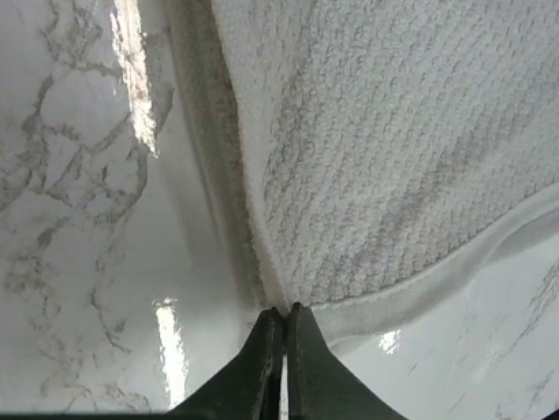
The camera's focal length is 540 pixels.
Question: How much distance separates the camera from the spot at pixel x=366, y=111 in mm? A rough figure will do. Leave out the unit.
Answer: 144

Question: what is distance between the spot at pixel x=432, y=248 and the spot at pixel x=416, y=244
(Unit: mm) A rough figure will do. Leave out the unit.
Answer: 9

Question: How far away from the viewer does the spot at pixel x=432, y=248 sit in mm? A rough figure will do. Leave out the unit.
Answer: 179

